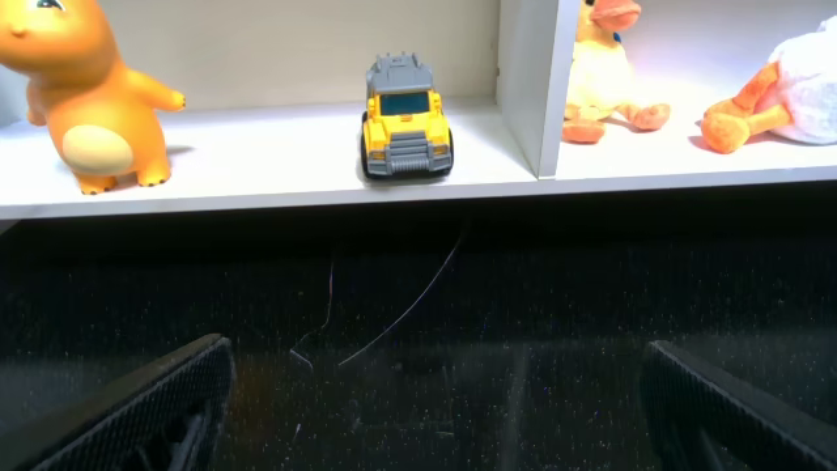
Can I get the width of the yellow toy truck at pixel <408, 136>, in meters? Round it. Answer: 0.05 m
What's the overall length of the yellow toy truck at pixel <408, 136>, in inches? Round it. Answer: 3 in
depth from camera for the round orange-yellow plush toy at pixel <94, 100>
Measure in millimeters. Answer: 275 mm
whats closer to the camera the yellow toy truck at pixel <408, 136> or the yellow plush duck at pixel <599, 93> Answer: the yellow toy truck
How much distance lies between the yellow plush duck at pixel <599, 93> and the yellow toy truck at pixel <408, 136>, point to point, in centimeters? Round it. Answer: 18 cm
